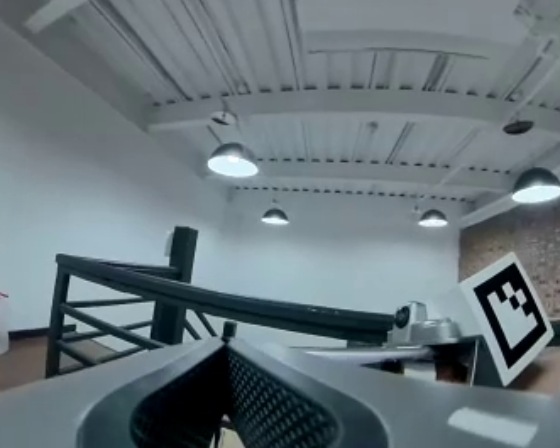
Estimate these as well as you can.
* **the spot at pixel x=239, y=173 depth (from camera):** 101.7 in
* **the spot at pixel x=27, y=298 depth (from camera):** 60.6 in
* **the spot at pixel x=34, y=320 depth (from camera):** 63.3 in
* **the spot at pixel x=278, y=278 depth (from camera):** 228.9 in
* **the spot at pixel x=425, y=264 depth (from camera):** 217.6 in
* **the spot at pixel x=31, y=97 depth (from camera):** 52.8 in
